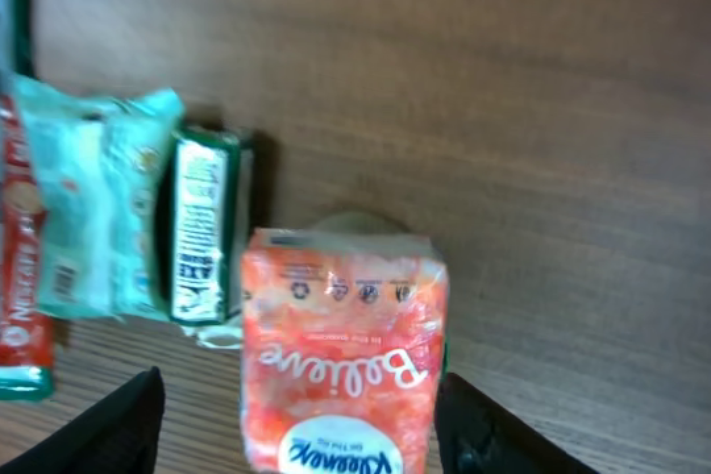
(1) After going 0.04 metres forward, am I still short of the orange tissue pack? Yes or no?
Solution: no
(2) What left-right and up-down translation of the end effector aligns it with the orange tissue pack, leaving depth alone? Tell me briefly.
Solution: Shift 0.011 metres right and 0.001 metres up.
